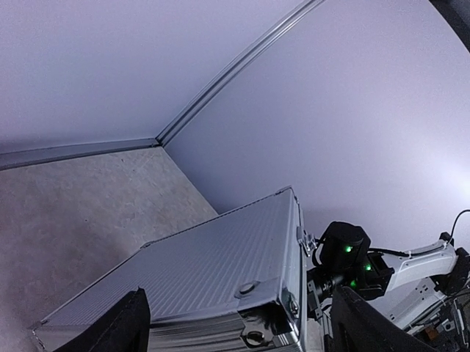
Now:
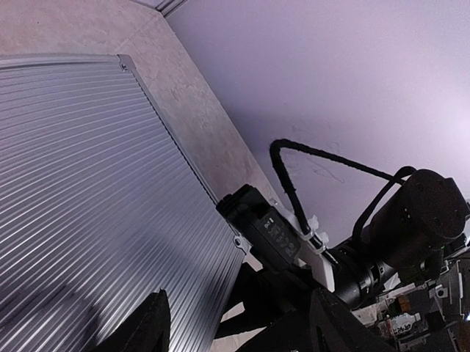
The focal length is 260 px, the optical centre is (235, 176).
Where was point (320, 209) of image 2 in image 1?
hidden
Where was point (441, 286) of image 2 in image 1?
[448, 320]
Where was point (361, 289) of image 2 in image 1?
moved
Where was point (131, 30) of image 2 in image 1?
[148, 187]
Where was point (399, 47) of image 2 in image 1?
[370, 141]
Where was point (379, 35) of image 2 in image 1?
[351, 135]
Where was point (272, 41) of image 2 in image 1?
[261, 160]
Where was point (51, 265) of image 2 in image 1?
out of view
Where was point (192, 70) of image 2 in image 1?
[200, 201]
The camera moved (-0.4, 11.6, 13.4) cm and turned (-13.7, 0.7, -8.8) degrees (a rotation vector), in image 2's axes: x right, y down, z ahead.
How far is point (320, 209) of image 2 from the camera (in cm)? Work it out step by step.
Same point in image 1: hidden, so can't triangulate
Estimated depth ≈ 66.3 cm
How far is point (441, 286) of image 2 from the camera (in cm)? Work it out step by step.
Same point in image 1: (448, 320)
Lens distortion: too large to triangulate
Estimated depth ≈ 67.7 cm
